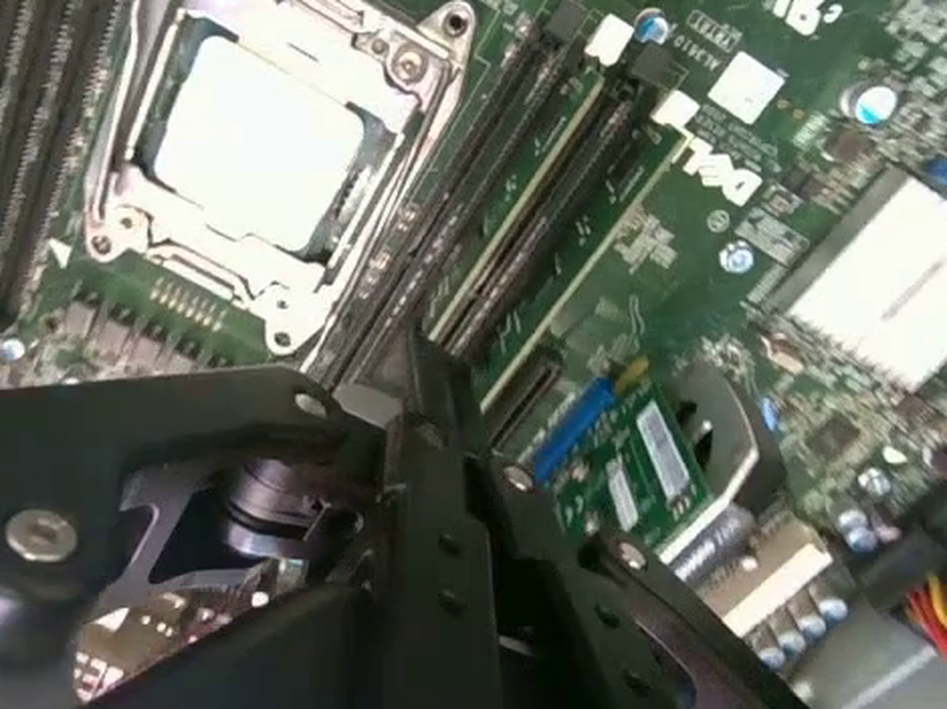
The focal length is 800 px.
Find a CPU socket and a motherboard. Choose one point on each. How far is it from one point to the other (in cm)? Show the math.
CPU socket: at (277, 112), depth ≈ 19.1 cm
Motherboard: at (689, 188), depth ≈ 20.0 cm
Gap in the image plane ≈ 10.4 cm
Depth gap = 20.0 - 19.1 = 0.9 cm
Total distance = √(gap in the image plane² + depth gap²) = √(10.4² + 0.9²) = 10.4 cm
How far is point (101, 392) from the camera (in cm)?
9.8
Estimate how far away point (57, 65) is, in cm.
19.5
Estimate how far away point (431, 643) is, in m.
0.079
